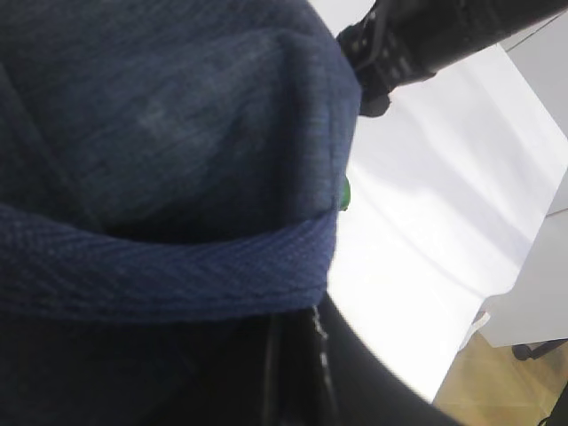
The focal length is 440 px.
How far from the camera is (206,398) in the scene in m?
0.067

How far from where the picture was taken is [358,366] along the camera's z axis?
76 mm

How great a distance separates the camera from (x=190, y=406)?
65 millimetres

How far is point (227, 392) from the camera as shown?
6.9 cm

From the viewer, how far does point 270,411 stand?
6.4cm

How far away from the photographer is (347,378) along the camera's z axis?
0.236 ft
